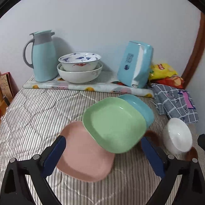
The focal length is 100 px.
The distance between the camera and the pink plate at (x=83, y=156) comes out to 8 inches.
The distance between the camera and pixel (x=164, y=114) comes out to 13 inches.
Straight-line distance, the green plate at (x=114, y=124) to the blue plate at (x=138, y=106): 5 inches.
Seen from the camera, the blue plate at (x=138, y=106) lies at a depth of 13 inches.
